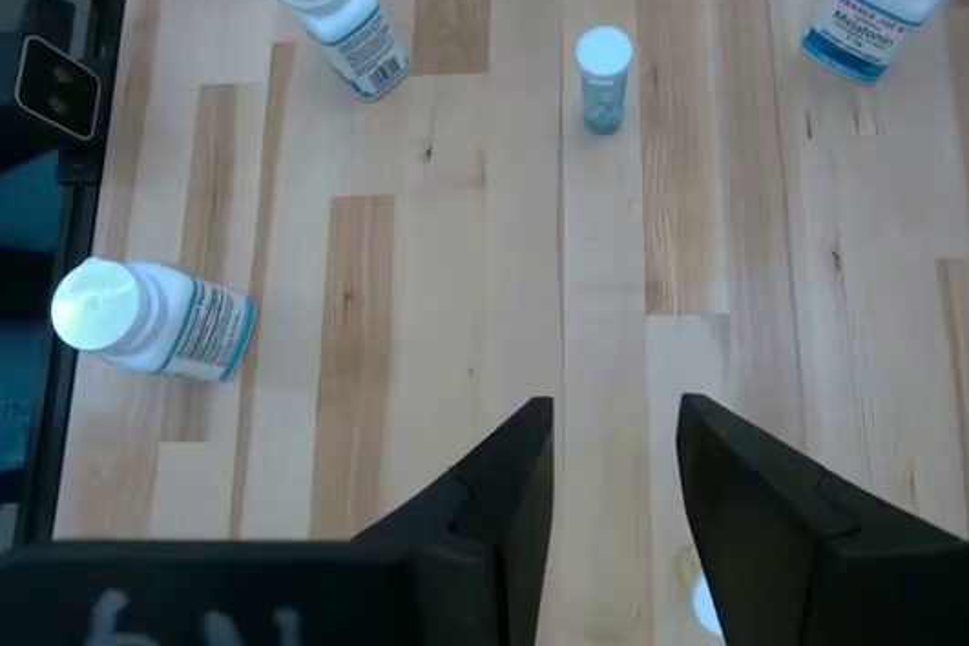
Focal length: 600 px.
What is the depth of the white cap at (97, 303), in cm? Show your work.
Actual size ≈ 3.8 cm
Edge pixels: (63, 338), (130, 271)
Size in pixels = √((130 - 63)² + (338 - 271)²) = 95 px
Depth = focal length × actual size / size in pixels = 600 × 3.8 / 95 = 24.0 cm
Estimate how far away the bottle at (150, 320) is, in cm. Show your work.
Actual size ≈ 4.8 cm
Edge pixels: (134, 369), (168, 267)
Size in pixels = √((168 - 134)² + (369 - 267)²) = 108 px
Depth = focal length × actual size / size in pixels = 600 × 4.8 / 108 = 26.7 cm
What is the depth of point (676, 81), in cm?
33.9
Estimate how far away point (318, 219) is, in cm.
33.7
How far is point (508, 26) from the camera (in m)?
0.352
